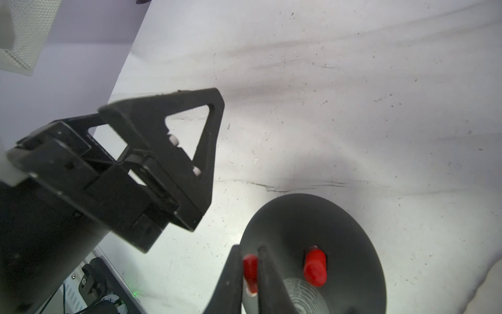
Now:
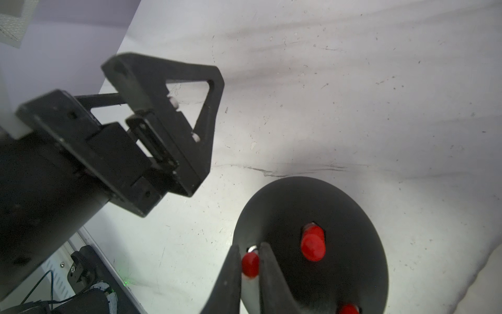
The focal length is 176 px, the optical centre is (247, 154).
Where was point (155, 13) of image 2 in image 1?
[157, 31]
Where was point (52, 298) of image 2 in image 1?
[64, 311]
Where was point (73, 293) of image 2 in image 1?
[84, 305]
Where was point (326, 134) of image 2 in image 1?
[326, 151]
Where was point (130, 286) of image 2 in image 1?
[139, 298]
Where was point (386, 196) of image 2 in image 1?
[386, 212]
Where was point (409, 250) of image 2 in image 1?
[409, 266]
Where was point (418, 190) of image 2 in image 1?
[418, 206]
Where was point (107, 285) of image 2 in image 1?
[117, 297]
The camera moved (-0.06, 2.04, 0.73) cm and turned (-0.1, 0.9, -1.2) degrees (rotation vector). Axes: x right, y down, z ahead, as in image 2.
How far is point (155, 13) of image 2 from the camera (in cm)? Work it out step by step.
Same point in image 1: (157, 31)
Lens distortion: small, but non-square pixels can throw off triangulation
Estimated depth ~ 33.3 cm
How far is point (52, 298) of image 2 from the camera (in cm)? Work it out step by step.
Same point in image 1: (64, 311)
Lens distortion: small, but non-square pixels can throw off triangulation
Estimated depth ~ 33.0 cm
